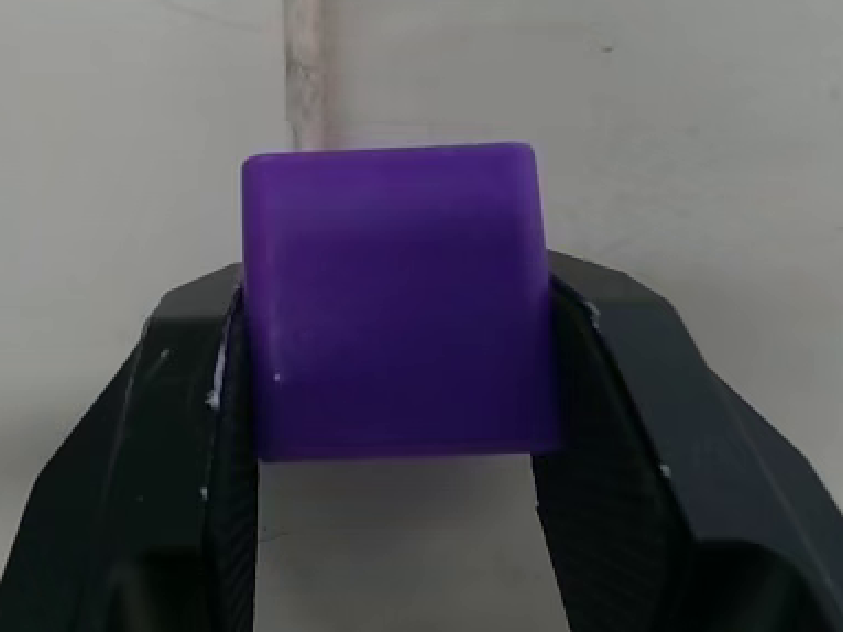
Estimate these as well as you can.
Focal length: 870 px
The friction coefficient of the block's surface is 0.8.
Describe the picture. A dark gripper holds a purple block between its two fingers above a pale, slightly marked surface.
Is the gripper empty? No, it is holding something between its fingers.
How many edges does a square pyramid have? Eight edges
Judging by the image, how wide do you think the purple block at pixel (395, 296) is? 0.028 meters
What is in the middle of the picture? It is a purple block.
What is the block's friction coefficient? 0.8
